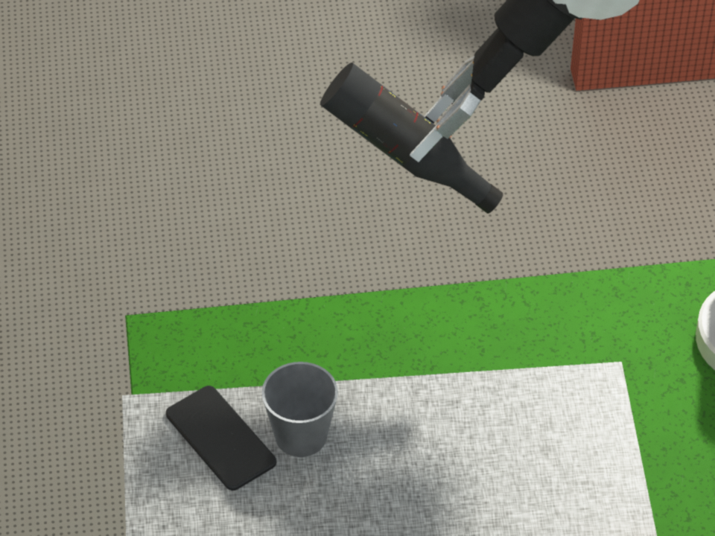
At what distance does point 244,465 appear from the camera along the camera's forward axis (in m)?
2.655

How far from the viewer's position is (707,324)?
108.55 inches

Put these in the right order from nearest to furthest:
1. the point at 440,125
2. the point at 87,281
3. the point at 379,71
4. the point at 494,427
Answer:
the point at 440,125, the point at 494,427, the point at 87,281, the point at 379,71

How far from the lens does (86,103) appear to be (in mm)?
4016

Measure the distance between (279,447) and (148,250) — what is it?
46.35 inches

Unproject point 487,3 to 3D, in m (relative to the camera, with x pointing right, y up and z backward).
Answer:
(0.237, 0.482, -4.182)

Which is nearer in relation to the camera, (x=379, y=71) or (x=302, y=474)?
(x=302, y=474)

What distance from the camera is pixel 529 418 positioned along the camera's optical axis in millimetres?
2709

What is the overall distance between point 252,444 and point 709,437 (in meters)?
0.536

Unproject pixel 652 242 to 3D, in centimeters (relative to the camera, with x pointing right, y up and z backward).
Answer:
(49.1, 4.3, -381.7)

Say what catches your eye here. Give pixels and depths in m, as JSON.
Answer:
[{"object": "phone", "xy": [220, 438], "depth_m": 2.679}, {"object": "bottle", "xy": [403, 135], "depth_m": 2.568}]

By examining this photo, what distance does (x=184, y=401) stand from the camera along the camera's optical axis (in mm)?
2713

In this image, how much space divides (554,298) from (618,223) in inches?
40.95

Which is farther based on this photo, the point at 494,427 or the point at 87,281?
the point at 87,281

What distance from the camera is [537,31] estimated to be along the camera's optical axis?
8.153 feet

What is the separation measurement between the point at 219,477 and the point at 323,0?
1.706m

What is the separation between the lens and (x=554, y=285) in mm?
2841

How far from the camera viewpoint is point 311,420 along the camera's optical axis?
2600 millimetres
